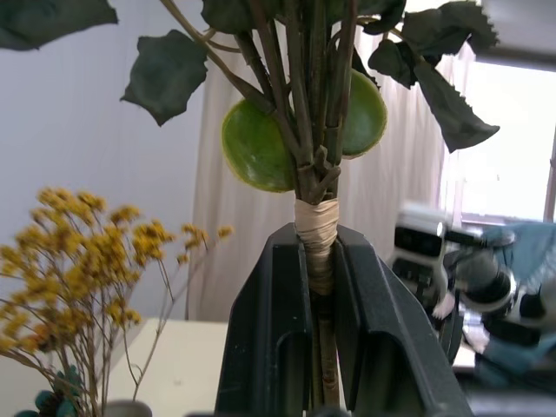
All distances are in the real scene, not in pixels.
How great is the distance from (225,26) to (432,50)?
60 millimetres

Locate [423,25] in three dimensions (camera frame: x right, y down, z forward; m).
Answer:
(0.041, -0.052, 0.096)

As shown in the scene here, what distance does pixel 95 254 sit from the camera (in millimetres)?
252

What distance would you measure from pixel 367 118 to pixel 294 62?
0.025m

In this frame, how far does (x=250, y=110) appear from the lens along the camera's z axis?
8.9 centimetres

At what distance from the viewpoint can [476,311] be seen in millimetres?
389

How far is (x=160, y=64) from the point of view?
3.51 inches

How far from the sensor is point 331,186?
8.3 centimetres

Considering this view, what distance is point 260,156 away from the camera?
8.7 centimetres

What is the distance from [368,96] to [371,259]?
44 millimetres

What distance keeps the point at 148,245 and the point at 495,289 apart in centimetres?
36.4

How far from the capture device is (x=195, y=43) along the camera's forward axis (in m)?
0.090

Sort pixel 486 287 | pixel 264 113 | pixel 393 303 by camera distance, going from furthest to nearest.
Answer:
pixel 486 287 → pixel 264 113 → pixel 393 303

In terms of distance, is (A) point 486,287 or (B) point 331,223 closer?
(B) point 331,223

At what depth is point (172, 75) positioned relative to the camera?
90mm

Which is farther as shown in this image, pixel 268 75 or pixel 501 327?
pixel 501 327

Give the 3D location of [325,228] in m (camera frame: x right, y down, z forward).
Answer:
(0.011, 0.004, 0.082)

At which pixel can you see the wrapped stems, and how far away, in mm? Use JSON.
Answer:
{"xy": [314, 221], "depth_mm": 82}
